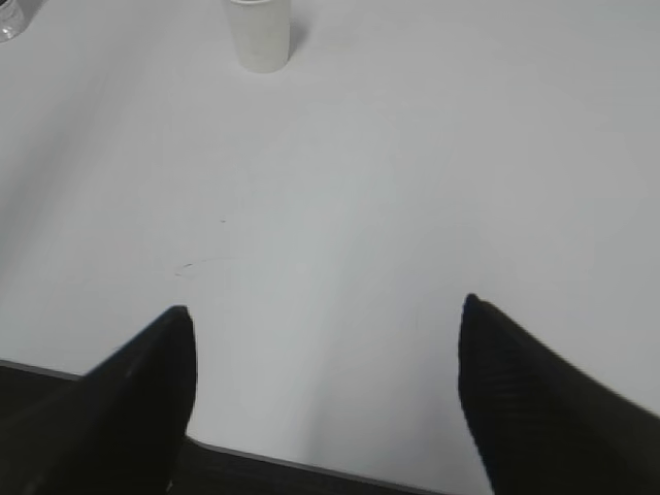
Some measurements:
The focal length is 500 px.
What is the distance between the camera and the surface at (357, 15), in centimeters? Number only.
58.5

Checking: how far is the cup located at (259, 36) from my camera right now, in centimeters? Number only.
48.5

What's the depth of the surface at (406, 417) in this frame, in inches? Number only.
12.7

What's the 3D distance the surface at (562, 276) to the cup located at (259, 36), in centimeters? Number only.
34.3

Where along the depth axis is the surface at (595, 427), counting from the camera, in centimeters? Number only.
7.1

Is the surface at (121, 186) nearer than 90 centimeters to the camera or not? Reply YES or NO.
YES.

